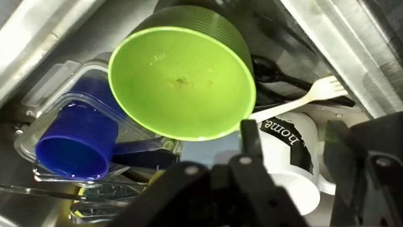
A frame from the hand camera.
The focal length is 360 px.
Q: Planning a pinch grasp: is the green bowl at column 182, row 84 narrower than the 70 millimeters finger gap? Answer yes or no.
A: No.
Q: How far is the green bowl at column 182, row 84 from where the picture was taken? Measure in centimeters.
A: 39.7 centimeters.
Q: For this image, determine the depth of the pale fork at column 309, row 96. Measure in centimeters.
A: 42.6 centimeters.
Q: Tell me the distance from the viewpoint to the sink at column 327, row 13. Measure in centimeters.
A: 23.1 centimeters.
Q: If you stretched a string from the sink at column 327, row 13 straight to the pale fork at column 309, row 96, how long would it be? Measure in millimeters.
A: 203 millimeters.
